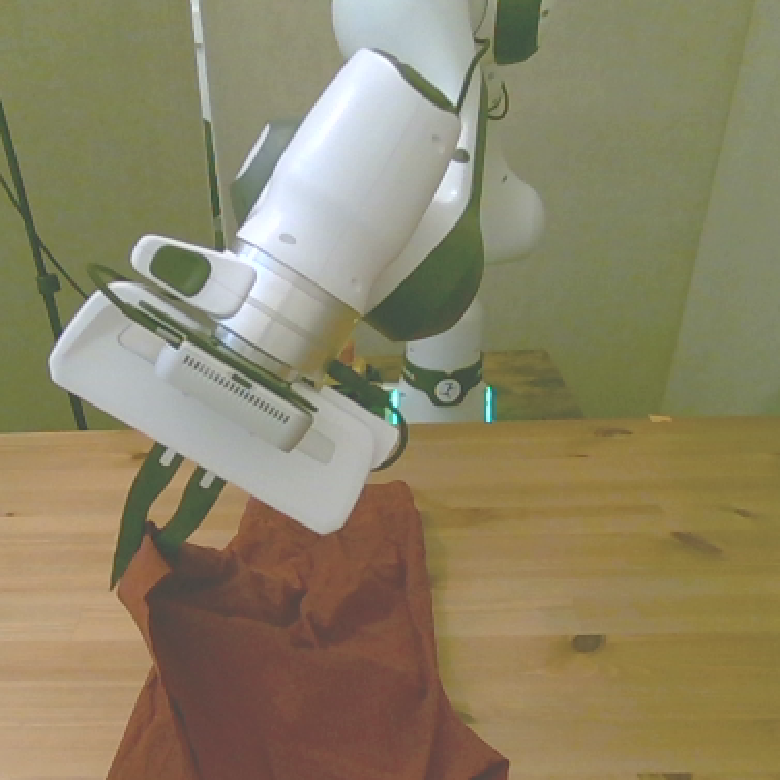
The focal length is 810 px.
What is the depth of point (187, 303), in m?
0.446
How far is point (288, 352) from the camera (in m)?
0.450
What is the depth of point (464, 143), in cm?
60.0
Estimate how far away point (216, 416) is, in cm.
47.8
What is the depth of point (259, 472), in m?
0.487
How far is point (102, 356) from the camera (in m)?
0.465
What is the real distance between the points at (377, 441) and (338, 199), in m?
0.147
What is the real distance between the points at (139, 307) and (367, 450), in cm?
15.6
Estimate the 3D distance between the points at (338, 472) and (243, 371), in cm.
8.5
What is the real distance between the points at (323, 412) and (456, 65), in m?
0.319
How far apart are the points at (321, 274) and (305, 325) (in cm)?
2.9
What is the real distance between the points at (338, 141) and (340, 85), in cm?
3.5
